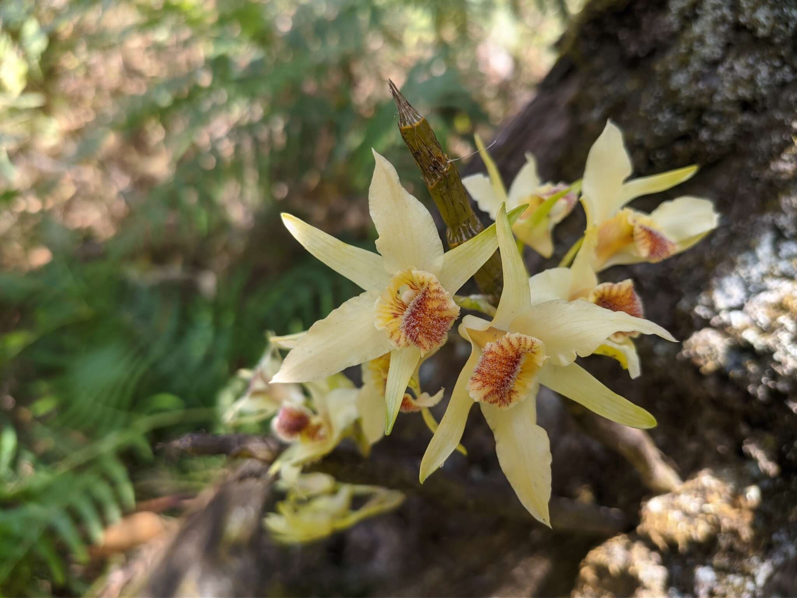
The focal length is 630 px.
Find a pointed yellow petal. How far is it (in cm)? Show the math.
Location: (579, 327)
Opposite edges: (514, 327), (666, 330)
Apparent span = √((666 − 514)² + (330 − 327)²) = 152 px
Real span ≈ 3.0 cm
Depth = focal length × real span ÷ apparent span = 630 × 3.0 ÷ 152 = 12.4 cm
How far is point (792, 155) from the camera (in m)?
0.18
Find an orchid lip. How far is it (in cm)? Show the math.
Location: (505, 368)
Opposite edges: (482, 402), (527, 336)
Apparent span = √((527 − 482)² + (402 − 336)²) = 80 px
Real span ≈ 1.6 cm
Depth = focal length × real span ÷ apparent span = 630 × 1.6 ÷ 80 = 12.6 cm
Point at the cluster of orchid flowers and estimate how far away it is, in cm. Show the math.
Location: (496, 340)
Opposite edges: (273, 468), (696, 169)
Apparent span = √((696 − 273)² + (468 − 169)²) = 518 px
Real span ≈ 10.7 cm
Depth = focal length × real span ÷ apparent span = 630 × 10.7 ÷ 518 = 13.0 cm
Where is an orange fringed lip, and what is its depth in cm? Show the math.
Location: (416, 311)
Opposite edges: (391, 278), (441, 345)
Apparent span = √((441 − 391)² + (345 − 278)²) = 84 px
Real span ≈ 1.7 cm
Depth = focal length × real span ÷ apparent span = 630 × 1.7 ÷ 84 = 12.8 cm
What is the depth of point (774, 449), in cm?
17.4
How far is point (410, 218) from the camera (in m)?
0.13
